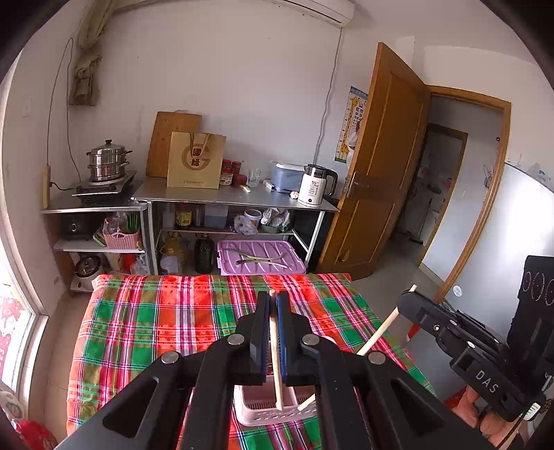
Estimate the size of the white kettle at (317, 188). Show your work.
Physical size ~ 23.4 cm
Edges: (314, 205), (322, 166)
Apparent size = sqrt((322 - 314)**2 + (205 - 166)**2) = 40 px
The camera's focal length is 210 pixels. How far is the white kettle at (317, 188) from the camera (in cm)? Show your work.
Depth = focal length * physical size / apparent size = 210 * 23.4 / 40 = 122.8 cm
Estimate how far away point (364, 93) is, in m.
1.354
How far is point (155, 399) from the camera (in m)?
0.045
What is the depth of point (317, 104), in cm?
132.6
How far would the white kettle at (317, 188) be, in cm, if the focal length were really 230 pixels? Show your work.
Depth = focal length * physical size / apparent size = 230 * 23.4 / 40 = 134.6 cm
